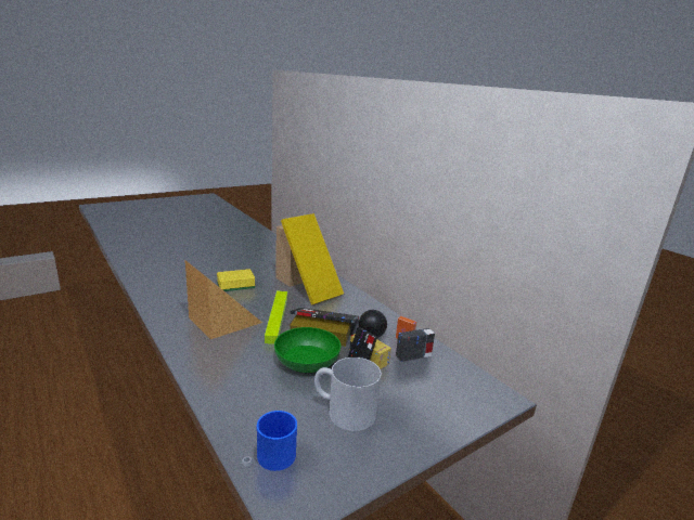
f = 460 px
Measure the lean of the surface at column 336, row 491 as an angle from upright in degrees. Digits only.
90
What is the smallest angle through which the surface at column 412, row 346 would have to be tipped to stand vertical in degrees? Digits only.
0
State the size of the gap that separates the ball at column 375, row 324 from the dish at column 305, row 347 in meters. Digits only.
0.073
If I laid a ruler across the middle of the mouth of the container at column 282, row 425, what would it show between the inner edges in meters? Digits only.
0.056
